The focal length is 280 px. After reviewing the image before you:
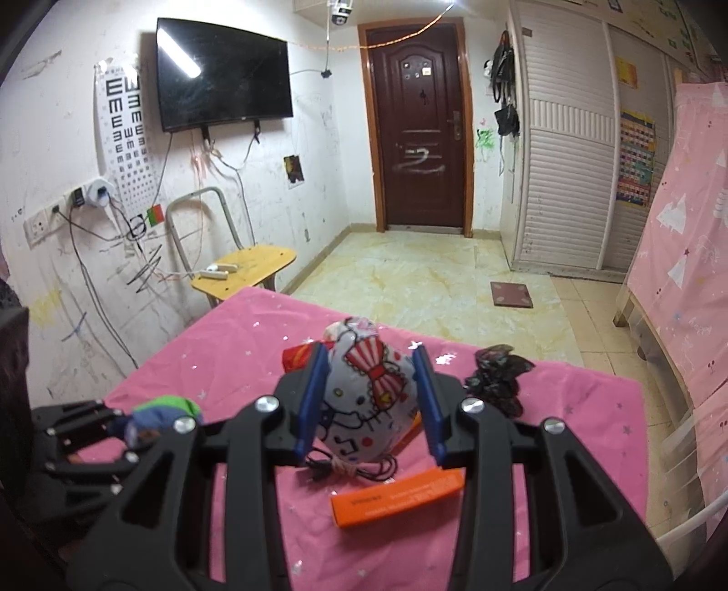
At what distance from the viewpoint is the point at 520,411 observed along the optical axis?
0.201 metres

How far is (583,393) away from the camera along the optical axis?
0.203 m

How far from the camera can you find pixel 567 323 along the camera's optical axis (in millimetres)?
1324

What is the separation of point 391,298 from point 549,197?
1.274 meters

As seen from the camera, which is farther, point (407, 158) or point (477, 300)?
point (407, 158)

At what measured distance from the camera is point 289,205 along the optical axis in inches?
68.81

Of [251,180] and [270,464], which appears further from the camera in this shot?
[251,180]

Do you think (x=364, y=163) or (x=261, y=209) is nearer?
(x=261, y=209)

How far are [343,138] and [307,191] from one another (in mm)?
769

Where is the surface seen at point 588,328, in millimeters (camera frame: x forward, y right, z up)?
(1252, 1280, -246)

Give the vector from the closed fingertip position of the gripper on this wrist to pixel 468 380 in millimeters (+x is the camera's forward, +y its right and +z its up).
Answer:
(81, 81, -41)

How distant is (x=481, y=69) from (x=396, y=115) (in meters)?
0.883

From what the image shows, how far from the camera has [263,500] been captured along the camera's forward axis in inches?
1.73

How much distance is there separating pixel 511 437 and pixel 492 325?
4.925ft

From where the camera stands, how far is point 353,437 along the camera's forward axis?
0.095m

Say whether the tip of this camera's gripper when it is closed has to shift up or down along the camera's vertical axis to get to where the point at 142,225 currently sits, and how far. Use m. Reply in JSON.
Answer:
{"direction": "up", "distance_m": 0.265}

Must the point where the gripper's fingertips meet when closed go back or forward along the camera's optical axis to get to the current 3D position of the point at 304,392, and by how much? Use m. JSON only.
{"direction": "back", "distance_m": 0.046}

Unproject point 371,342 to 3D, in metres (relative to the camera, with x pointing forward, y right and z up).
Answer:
(0.106, 0.001, -0.021)

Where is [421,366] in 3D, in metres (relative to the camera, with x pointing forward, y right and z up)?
(0.100, 0.019, -0.030)

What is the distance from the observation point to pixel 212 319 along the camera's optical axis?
369 millimetres

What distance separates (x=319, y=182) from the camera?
208.6cm

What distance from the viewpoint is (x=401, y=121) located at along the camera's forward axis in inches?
84.70

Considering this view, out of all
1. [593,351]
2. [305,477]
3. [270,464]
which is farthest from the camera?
[593,351]

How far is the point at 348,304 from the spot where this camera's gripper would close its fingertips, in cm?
160.8

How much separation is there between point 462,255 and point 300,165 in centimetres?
141.4

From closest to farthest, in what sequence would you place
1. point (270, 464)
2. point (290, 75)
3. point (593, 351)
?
point (270, 464)
point (593, 351)
point (290, 75)

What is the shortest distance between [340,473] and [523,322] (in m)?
1.514
